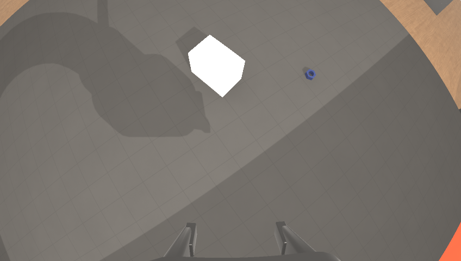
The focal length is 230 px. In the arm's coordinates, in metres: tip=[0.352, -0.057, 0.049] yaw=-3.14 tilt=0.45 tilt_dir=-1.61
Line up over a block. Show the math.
Block: pixel (216, 65)
Going straight down, the gripper lands at: (228, 212)
Error right in the image ≈ -0.016 m
Error up in the image ≈ 0.159 m
Image right, in the arm's axes = (cos(yaw), sin(yaw)) = (cos(-3.14), sin(-3.14)) = (-1.000, -0.002)
Image up, in the arm's axes = (-sin(yaw), cos(yaw)) = (0.002, -1.000)
Move = error right * image right + error up * image up = -0.016 * (-1.000, -0.002) + 0.159 * (0.002, -1.000) = (0.016, -0.159) m
Target = tip + move = (0.352, -0.057) + (0.016, -0.159) = (0.368, -0.216) m
Length of the move = sqrt(0.016^2 + (-0.159)^2) = 0.160 m
Lined up to begin with (within 0.02 m)? 0.160 >= 0.02, so no
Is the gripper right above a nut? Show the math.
Nut: pixel (311, 73)
Going straight down, the gripper lands at: (228, 212)
Error right in the image ≈ 0.115 m
Error up in the image ≈ 0.180 m
Image right, in the arm's axes = (cos(yaw), sin(yaw)) = (cos(-3.14), sin(-3.14)) = (-1.000, -0.002)
Image up, in the arm's axes = (-sin(yaw), cos(yaw)) = (0.002, -1.000)
Move = error right * image right + error up * image up = 0.115 * (-1.000, -0.002) + 0.180 * (0.002, -1.000) = (-0.115, -0.180) m
Target = tip + move = (0.352, -0.057) + (-0.115, -0.180) = (0.237, -0.237) m
Length of the move = sqrt((-0.115)^2 + (-0.180)^2) = 0.214 m
Lined up (within 0.02 m)? 0.214 >= 0.02, so no
